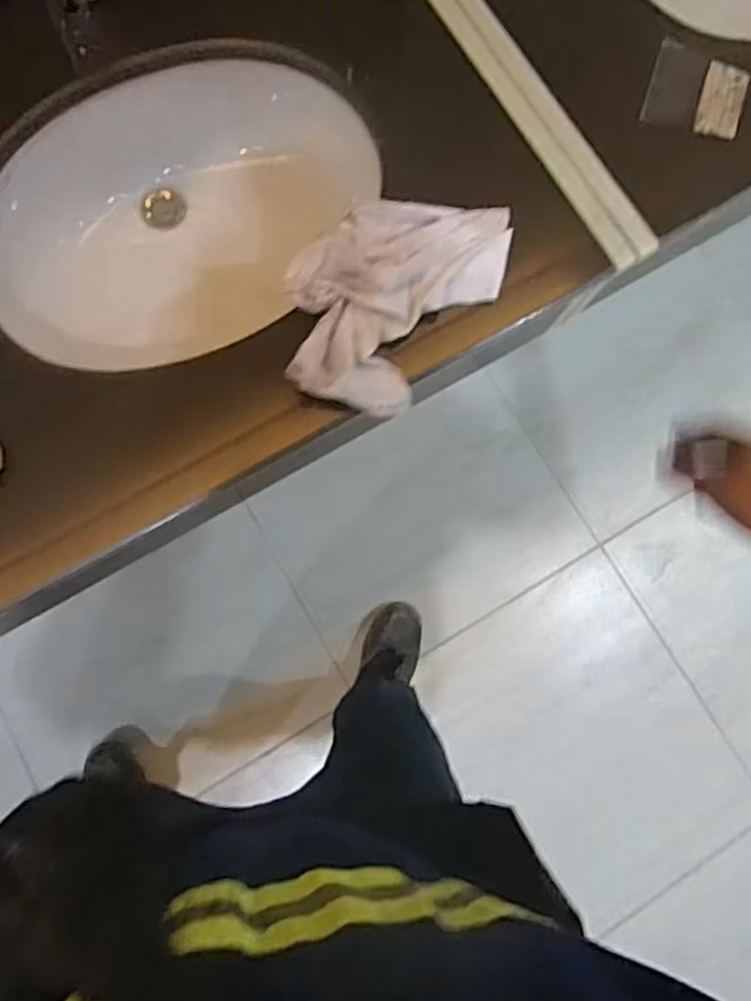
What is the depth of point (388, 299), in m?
0.633
